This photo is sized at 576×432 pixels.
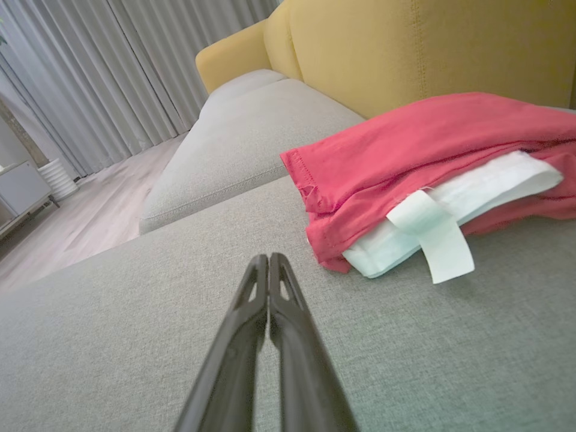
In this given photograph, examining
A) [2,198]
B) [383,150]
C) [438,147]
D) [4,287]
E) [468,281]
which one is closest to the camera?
[468,281]

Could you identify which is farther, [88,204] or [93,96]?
[93,96]

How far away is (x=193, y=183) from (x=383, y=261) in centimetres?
50.4

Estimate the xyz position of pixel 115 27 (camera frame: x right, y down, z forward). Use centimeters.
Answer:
(-174.4, -191.4, 295.8)

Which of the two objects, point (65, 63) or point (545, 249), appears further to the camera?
point (65, 63)

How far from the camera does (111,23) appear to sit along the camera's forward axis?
294.1 centimetres

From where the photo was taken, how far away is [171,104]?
335.2 cm

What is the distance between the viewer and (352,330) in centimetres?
17.4

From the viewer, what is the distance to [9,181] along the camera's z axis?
7.095 feet

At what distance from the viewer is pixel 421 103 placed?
26.8 centimetres

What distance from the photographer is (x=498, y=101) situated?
10.07 inches

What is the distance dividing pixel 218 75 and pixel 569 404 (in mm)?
2870

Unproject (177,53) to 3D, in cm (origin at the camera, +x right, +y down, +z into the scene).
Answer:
(-116.7, -171.6, 316.0)

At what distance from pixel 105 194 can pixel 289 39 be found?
6.148 feet

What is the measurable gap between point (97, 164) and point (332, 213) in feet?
13.34

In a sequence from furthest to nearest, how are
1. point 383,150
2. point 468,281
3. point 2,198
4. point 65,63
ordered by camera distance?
point 65,63 → point 2,198 → point 383,150 → point 468,281

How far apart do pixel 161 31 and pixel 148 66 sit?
36.7cm

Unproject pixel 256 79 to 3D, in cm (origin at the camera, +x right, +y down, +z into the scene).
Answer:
(-19.5, -83.0, 185.8)

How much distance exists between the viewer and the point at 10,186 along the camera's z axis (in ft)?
7.08

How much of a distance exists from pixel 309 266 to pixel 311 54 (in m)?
1.12

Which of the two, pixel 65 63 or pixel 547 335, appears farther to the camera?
pixel 65 63

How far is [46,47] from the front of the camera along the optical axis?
2.92 m

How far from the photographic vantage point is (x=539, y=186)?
0.543ft
